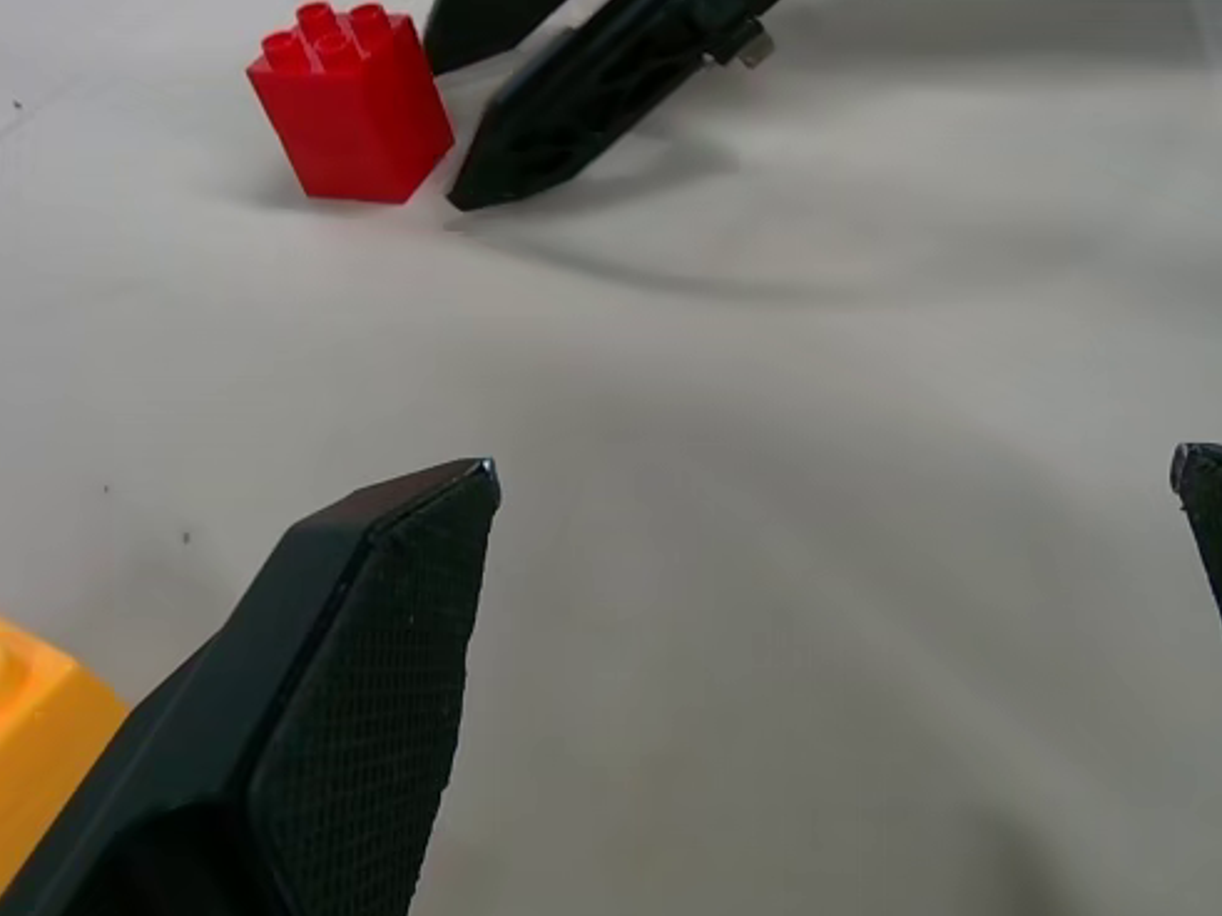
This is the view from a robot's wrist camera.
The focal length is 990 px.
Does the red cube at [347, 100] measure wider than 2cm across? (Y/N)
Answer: Y
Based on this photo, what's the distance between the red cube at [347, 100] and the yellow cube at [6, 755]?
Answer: roughly 17.4cm
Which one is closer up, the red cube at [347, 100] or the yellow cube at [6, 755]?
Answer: the yellow cube
